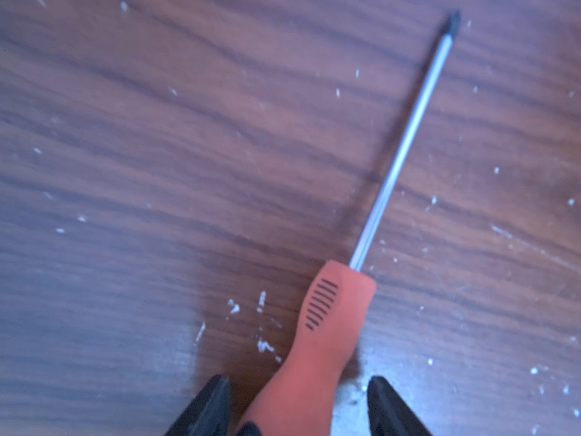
dist the orange-handled screwdriver at pixel (325, 328) to the spot at pixel (315, 225): 4 cm
the spot at pixel (383, 336) depth (from camera): 10 cm
the orange-handled screwdriver at pixel (325, 328) depth (from camera): 8 cm
camera depth of the spot at pixel (161, 400): 9 cm
